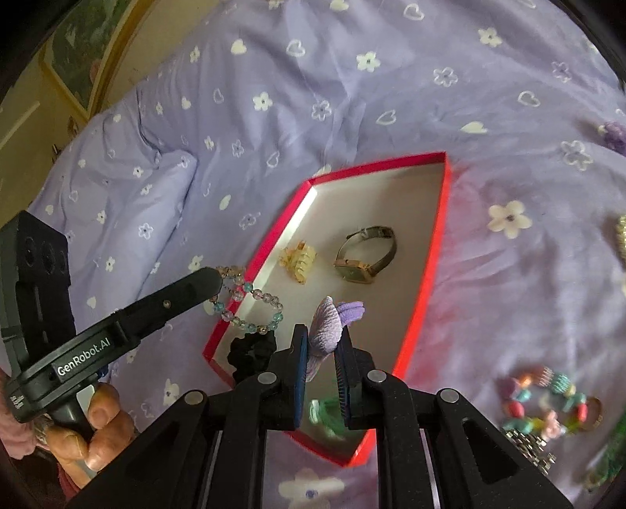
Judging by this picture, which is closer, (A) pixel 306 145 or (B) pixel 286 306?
(B) pixel 286 306

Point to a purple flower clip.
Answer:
[614,133]

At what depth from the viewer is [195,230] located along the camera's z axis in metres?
0.513

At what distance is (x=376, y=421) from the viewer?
66 mm

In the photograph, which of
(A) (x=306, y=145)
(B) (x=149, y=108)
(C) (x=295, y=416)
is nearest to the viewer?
(C) (x=295, y=416)

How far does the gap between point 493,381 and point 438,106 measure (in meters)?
0.360

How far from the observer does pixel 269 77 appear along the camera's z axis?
0.377 metres

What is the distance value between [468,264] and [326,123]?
1.204 ft

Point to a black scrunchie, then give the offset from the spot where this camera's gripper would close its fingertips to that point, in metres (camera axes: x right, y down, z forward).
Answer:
[252, 351], offset (-0.064, 0.043, 0.090)

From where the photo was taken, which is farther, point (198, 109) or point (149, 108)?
point (149, 108)

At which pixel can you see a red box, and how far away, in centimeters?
(435,242), 16.5 centimeters

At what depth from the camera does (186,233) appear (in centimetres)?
53.8

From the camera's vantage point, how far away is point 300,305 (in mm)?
243

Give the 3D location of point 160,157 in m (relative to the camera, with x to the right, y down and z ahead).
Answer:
(-0.566, -0.400, 0.662)

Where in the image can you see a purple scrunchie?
[327,325]

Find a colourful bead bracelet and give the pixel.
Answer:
[544,403]

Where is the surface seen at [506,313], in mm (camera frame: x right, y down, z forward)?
(131, 31, 128)

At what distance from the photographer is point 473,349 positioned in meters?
0.129

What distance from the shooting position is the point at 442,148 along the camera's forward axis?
0.236m

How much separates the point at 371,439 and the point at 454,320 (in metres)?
0.098

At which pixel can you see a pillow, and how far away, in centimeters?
(164, 184), 57.5 centimeters

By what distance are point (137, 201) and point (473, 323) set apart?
0.790 m

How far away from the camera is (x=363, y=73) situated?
327 mm
